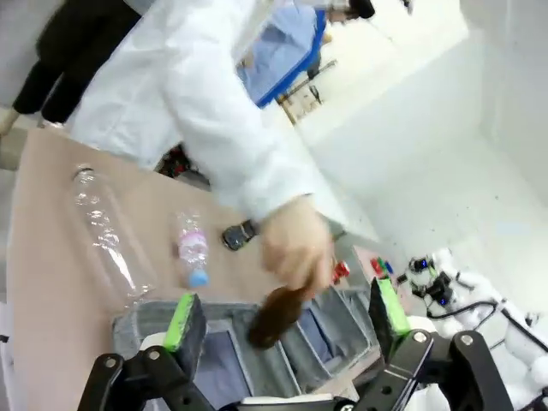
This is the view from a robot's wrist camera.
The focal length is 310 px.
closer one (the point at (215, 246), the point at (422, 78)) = point at (215, 246)
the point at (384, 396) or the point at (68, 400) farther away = point at (68, 400)
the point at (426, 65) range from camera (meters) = 1.897
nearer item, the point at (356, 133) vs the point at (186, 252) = point at (186, 252)
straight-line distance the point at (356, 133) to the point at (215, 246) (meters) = 1.930
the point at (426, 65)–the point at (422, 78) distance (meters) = 0.127
